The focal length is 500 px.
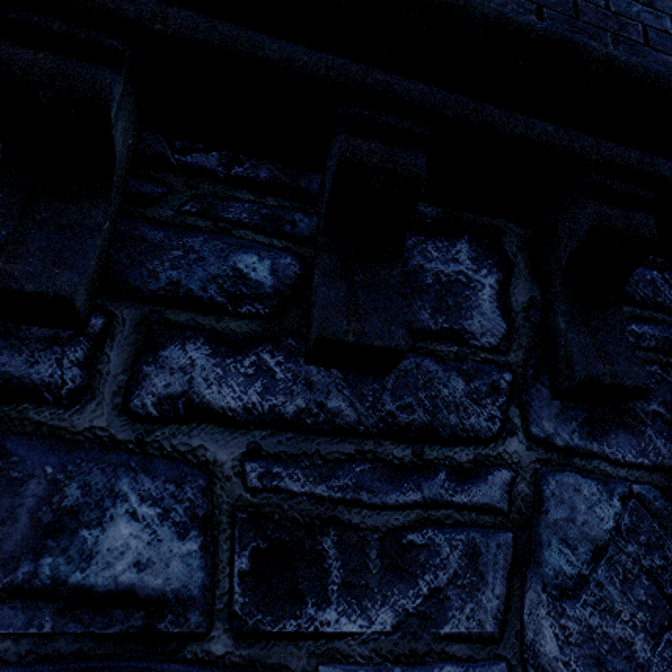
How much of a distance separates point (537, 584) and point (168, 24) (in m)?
2.18

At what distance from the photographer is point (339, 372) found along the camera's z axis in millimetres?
1784

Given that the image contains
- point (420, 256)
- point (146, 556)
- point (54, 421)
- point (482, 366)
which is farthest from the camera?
point (420, 256)

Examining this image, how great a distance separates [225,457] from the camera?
159 cm

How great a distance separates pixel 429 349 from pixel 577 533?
2.85 feet

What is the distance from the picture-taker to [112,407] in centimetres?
158

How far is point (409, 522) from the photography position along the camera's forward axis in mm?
1622

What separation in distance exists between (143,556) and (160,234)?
1.06 metres

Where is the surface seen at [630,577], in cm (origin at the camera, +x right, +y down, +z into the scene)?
(109, 89, 171)

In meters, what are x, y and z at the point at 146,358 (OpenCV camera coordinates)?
(-0.59, 0.08, 1.66)

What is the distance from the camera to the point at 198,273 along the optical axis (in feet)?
5.97

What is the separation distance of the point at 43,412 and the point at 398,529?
1.13m

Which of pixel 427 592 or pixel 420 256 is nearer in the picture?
pixel 427 592

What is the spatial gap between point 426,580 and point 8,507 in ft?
4.01

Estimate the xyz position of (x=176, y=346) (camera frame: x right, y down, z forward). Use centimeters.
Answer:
(-51, 4, 170)

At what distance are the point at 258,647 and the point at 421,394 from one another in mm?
953

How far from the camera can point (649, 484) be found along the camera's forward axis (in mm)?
1879

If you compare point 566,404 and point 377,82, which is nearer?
point 377,82

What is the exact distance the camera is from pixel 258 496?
5.11ft

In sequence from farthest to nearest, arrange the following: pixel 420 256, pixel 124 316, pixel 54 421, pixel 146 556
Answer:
pixel 420 256
pixel 124 316
pixel 54 421
pixel 146 556

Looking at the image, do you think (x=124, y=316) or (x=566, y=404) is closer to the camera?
(x=124, y=316)

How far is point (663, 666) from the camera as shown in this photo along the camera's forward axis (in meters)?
1.60

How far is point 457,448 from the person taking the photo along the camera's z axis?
1.76 meters
